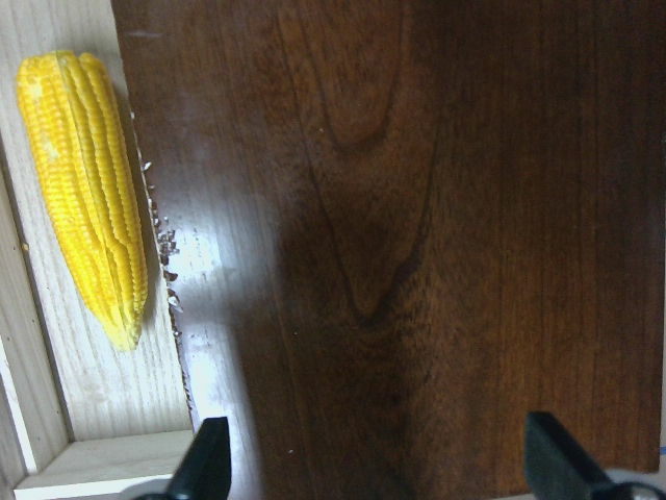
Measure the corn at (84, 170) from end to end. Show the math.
Real size ≈ 18.0 cm
Edges: (53, 52), (132, 348)
Apparent size = √((132 − 53)² + (348 − 52)²) = 306 px
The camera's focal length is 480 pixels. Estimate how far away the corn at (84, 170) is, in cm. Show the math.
Distance from the camera = focal length × real size / apparent size = 480 × 18.0 / 306 = 28.2 cm
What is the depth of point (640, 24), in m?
0.231
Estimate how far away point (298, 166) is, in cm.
23.4
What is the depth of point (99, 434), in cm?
35.3
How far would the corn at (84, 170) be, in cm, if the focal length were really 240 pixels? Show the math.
Distance from the camera = focal length × real size / apparent size = 240 × 18.0 / 306 = 14.1 cm
